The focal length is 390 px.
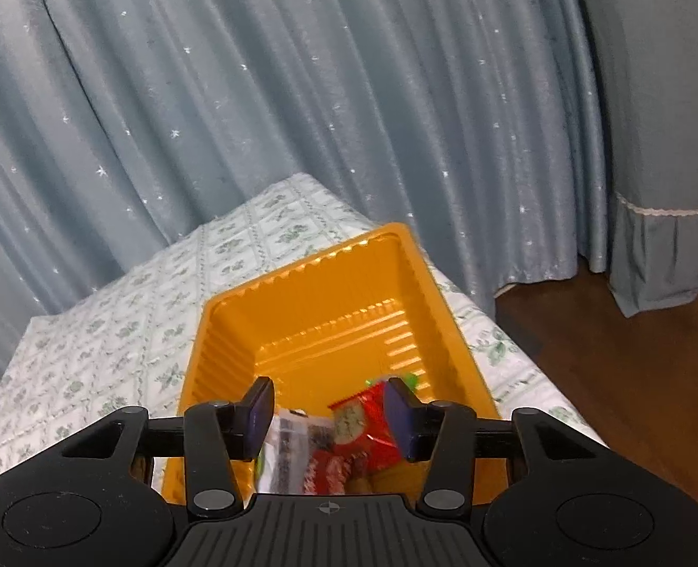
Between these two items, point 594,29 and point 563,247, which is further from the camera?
point 563,247

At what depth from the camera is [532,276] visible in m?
1.312

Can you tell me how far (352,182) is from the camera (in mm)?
955

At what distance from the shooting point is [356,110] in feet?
2.834

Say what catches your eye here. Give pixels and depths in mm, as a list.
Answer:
- wooden floor [645, 349]: 967 mm

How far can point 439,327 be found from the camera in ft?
0.802

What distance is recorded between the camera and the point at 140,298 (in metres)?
0.614

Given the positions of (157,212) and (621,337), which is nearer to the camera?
(157,212)

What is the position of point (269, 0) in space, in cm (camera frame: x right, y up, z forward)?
(-16.4, 62.1, 68.3)

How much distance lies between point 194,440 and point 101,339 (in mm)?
625

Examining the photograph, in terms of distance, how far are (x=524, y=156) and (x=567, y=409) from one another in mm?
1027

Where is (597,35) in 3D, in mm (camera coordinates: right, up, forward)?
(660, 650, 722)

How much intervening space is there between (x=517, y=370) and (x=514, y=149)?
987 millimetres

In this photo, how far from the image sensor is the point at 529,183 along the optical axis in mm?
1109

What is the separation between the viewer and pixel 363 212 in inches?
39.44

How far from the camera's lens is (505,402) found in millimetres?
248

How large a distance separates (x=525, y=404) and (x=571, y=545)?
0.222m

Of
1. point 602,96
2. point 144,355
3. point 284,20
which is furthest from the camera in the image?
point 602,96
